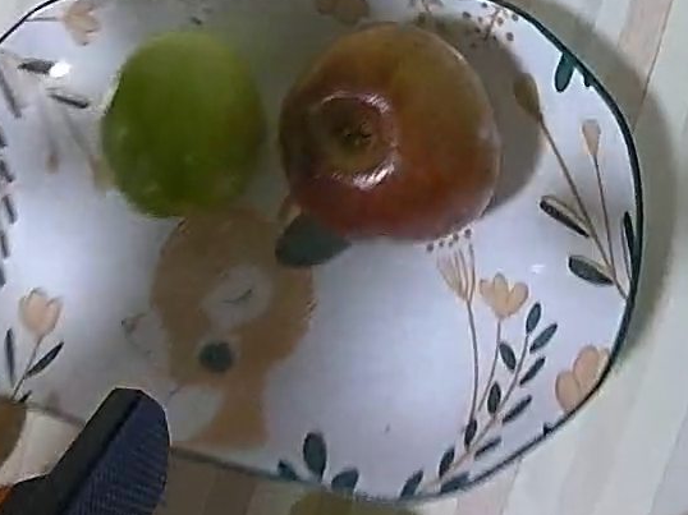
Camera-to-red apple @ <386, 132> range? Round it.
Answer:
20 cm
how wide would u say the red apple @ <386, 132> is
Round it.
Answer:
6 cm
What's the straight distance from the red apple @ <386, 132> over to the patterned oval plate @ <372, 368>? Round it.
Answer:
8 cm
